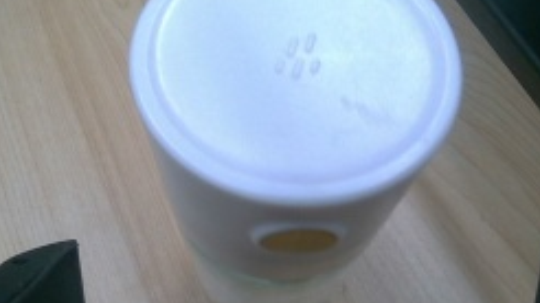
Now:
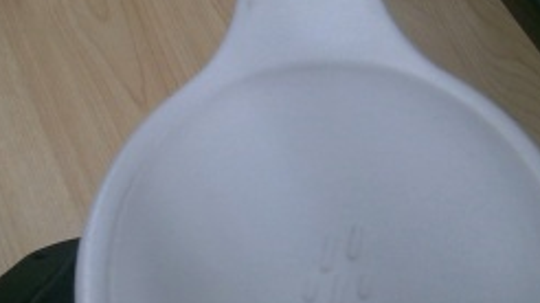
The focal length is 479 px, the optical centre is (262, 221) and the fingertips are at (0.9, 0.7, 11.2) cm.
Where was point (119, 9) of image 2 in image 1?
out of view
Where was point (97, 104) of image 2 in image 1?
[115, 73]
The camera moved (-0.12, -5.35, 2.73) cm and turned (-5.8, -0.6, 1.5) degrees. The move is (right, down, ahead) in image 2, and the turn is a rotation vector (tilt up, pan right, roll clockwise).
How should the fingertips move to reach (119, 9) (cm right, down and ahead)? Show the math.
Same point in image 1: out of view, so can't triangulate
Depth ≈ 26.7 cm
Right of the camera = (x - centre x) × depth / focal length = (119 - 262) × 26.7 / 479 = -8.0 cm
Down from the camera = (y - centre y) × depth / focal length = (9 - 221) × 26.7 / 479 = -11.8 cm
Offset = (right, down, depth) - fingertips = (-8.0, -11.8, 26.7) - (0.9, 0.7, 11.2) = (-8.9, -12.5, 15.5) cm
Between the fingers? no
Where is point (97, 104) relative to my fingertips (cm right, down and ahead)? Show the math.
Same point in image 1: (115, 73)
Lens distortion: small
With the camera's turn undone = (115, 73) rotated by (5.8, 0.6, -1.5) degrees = (111, 23)
Parallax in y = 23 - 104 = -81 px
Pixels from centre = 23 - 221 = -198 px
Depth = (focal length × move down - pixels from centre × move ahead) / parallax = (479 × (-5.35) - (-198) × 2.73) / (-81) = (-2562.65 - (-540.54)) / (-81) = -2022.11 / (-81) = 25.0 cm
Right of the camera = (x - centre x) × depth / focal length = (97 - 262) × 25.0 / 479 = -8.6 cm
Down from the camera = (y - centre y) × depth / focal length = (104 - 221) × 25.0 / 479 = -6.1 cm
Offset = (right, down, depth) - fingertips = (-8.6, -6.1, 25.0) - (0.9, 0.7, 11.2) = (-9.5, -6.8, 13.8) cm
Between the fingers? no
